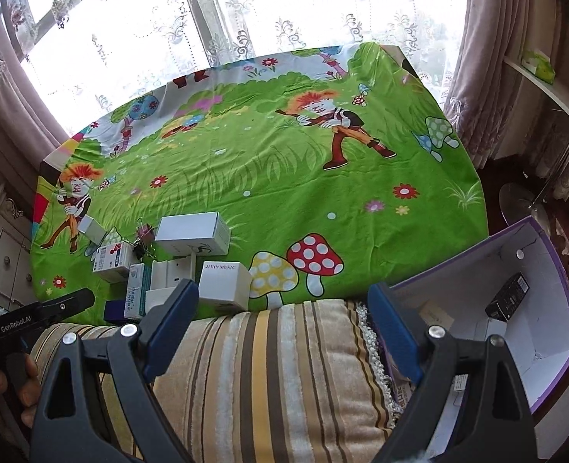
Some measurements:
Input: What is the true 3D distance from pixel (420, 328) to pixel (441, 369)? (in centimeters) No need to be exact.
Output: about 2 centimeters
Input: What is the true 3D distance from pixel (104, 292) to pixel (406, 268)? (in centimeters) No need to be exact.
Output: about 41 centimeters
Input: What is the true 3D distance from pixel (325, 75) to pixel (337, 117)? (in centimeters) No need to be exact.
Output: about 19 centimeters
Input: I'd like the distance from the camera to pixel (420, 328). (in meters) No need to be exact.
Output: about 0.07 meters
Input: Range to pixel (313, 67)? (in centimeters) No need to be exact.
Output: about 50 centimeters
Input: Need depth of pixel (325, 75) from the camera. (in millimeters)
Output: about 481 millimeters
